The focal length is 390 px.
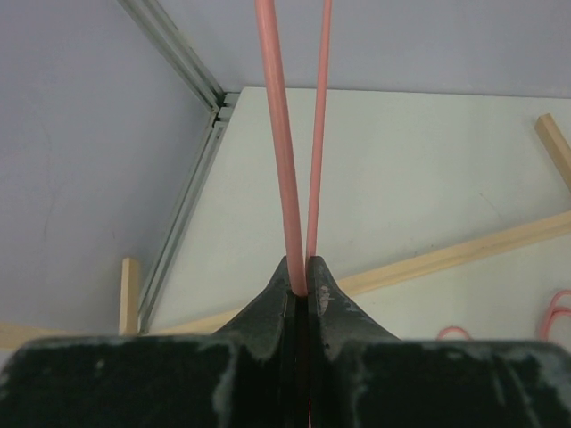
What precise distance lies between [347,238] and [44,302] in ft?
1.257

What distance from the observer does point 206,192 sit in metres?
0.600

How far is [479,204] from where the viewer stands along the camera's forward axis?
449 millimetres

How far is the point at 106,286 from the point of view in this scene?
0.564 meters

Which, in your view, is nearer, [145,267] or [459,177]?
[459,177]

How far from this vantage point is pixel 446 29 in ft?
1.419

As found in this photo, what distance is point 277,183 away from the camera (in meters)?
0.562

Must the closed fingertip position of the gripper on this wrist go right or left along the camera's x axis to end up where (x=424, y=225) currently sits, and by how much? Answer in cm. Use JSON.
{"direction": "right", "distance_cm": 16.3}

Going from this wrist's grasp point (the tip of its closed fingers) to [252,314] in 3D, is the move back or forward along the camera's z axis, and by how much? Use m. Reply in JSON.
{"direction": "back", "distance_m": 0.059}

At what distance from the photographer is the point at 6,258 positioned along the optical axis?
44.2 cm

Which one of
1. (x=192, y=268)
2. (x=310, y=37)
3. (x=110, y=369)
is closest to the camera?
(x=110, y=369)

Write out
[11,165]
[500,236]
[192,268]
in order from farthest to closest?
1. [192,268]
2. [11,165]
3. [500,236]

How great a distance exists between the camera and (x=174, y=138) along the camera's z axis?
636 millimetres

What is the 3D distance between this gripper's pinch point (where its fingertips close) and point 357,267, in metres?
0.336

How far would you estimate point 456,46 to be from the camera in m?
0.450

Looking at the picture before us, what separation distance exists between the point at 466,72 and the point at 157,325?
531 mm

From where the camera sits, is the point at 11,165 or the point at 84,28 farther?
the point at 84,28

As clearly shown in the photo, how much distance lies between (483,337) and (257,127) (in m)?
0.430

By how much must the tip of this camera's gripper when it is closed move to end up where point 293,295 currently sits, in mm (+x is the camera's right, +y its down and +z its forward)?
(-5, 2, -47)

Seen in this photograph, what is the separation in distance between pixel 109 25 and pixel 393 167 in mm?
410

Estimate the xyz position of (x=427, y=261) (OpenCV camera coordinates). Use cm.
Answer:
(15.4, 5.1, 40.6)

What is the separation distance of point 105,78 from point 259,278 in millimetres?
326

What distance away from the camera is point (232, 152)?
612 mm

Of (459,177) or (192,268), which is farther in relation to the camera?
(192,268)

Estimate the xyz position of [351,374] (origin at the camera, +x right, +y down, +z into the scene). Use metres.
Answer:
(0.006, 0.014, 0.033)

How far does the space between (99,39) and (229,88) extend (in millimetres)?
230

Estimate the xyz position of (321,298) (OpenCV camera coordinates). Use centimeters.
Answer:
(0.9, 2.2, 9.9)
